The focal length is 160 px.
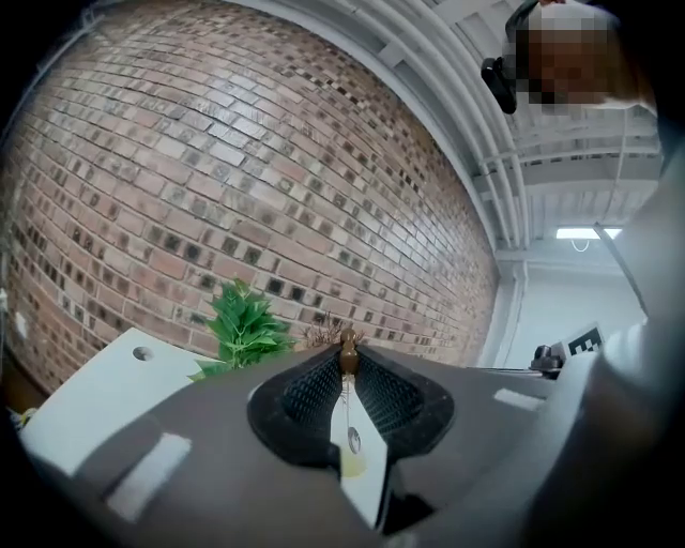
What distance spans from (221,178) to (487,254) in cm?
259.5

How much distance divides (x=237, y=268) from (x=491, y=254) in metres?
2.840

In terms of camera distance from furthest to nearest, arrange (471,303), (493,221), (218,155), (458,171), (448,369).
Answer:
(493,221)
(471,303)
(458,171)
(218,155)
(448,369)

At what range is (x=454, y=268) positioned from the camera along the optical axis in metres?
1.098

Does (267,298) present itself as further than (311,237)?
No

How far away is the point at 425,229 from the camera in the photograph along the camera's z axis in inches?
33.65

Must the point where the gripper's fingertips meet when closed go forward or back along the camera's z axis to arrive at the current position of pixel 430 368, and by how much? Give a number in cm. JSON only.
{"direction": "back", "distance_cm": 4.4}

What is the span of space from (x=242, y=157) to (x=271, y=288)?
0.413 m

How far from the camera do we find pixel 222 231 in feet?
1.249

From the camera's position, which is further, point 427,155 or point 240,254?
point 427,155

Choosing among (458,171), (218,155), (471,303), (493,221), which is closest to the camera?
(218,155)

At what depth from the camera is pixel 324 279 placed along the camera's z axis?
0.558m

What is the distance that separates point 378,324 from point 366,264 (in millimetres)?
287

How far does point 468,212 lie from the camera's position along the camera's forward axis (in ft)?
4.080

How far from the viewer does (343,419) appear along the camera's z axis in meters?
0.369

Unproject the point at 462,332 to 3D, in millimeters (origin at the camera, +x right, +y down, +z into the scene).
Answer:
(1197, 627, 1384)

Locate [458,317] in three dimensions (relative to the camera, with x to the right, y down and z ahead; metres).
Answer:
(1.014, 0.416, 1.254)

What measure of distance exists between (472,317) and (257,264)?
2.072 metres

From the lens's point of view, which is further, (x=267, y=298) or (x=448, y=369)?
(x=267, y=298)

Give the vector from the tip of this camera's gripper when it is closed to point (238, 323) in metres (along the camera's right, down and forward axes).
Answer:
(-0.210, 0.046, 0.154)

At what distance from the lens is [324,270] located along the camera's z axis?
0.555 m

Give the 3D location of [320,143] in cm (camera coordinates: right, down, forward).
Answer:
(-9.2, -46.7, 50.0)

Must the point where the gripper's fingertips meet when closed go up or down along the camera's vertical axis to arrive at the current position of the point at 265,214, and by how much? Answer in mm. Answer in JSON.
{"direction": "up", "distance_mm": 223}

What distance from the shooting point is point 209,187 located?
345 mm

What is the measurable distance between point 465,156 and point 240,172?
1.893 meters

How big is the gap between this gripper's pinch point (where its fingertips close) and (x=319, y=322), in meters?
0.479

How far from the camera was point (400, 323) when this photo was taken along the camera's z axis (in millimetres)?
797
